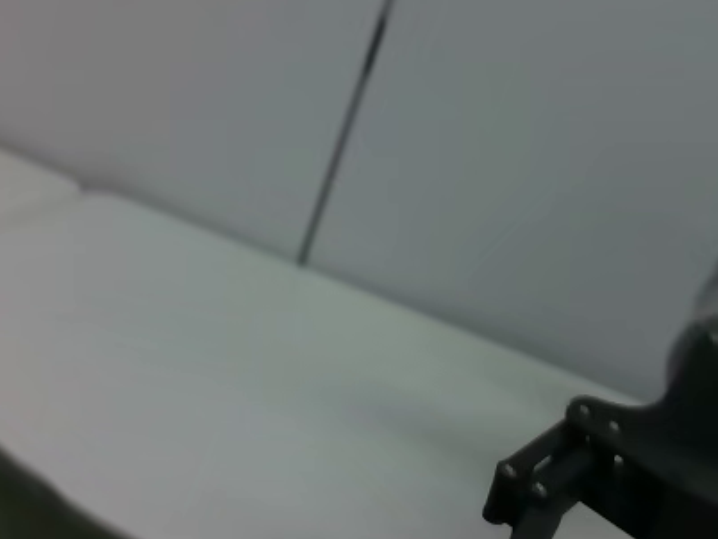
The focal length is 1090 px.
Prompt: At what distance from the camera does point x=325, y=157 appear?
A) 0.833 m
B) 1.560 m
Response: A)

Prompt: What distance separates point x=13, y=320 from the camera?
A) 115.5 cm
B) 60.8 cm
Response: B)

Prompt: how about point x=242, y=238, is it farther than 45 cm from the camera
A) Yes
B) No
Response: A)

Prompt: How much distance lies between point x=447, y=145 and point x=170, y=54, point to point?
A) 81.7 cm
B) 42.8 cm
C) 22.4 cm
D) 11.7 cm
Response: C)

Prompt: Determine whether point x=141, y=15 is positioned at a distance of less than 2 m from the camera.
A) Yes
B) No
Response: A)

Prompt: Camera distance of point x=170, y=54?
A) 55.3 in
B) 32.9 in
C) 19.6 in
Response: B)

